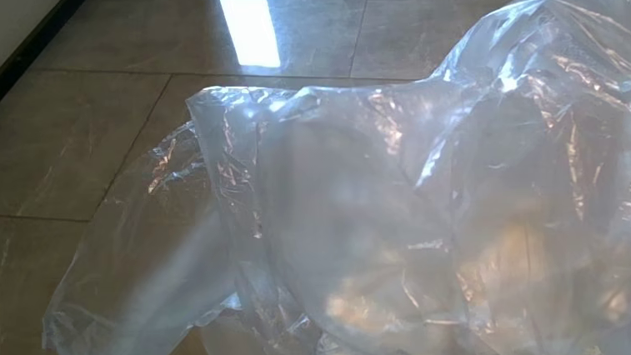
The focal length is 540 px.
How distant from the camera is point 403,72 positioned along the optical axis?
1.160 m

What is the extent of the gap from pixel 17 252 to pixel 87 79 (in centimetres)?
46.5

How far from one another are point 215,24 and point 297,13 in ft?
0.681

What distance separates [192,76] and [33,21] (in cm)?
44.2

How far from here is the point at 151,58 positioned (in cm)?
131.4

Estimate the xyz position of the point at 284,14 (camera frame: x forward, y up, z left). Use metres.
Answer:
(1.371, 0.412, 0.077)

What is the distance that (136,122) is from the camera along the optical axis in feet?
3.841

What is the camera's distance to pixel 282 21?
1.350m

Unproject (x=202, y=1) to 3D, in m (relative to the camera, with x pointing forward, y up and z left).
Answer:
(1.459, 0.468, 0.295)

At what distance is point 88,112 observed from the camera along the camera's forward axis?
3.990ft

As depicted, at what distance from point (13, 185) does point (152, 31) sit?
0.509 metres

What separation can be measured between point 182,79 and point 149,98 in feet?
0.273

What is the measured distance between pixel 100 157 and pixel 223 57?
35.9 cm

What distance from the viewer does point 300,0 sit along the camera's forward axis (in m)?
1.405

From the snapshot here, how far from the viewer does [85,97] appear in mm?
1253

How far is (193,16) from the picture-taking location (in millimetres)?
1415

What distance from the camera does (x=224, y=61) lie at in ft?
4.179

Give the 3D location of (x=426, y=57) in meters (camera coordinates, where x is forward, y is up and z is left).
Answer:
(1.189, 0.269, -0.249)
